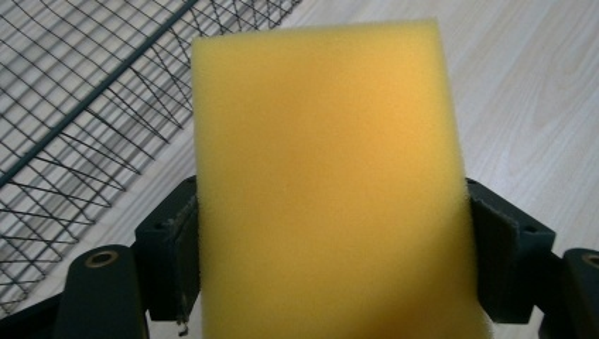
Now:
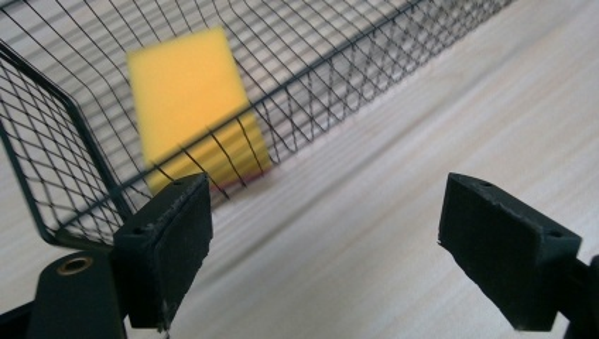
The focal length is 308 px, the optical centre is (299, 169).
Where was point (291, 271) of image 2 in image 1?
out of view
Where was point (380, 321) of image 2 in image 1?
out of view
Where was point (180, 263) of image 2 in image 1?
on the gripper
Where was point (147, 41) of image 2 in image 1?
out of view
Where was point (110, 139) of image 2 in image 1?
out of view
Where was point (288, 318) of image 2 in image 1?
out of view
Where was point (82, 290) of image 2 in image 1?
on the gripper
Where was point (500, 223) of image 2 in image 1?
on the gripper
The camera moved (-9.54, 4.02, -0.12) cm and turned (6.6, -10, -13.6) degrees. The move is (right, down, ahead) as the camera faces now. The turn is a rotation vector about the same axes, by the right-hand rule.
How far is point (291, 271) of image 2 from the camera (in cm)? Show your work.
Match in image 1: out of view, so can't triangulate
Depth by eye ≈ 18.3 cm
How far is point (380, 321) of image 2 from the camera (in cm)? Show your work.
Match in image 1: out of view, so can't triangulate
Depth by eye ≈ 17.0 cm
